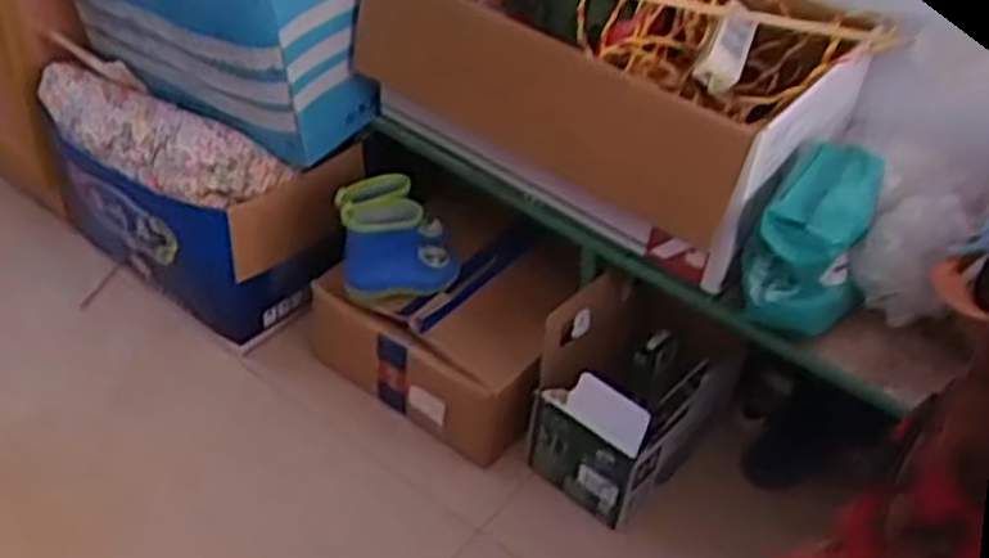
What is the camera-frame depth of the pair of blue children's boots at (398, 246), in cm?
144.3
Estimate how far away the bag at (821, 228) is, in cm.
120.3
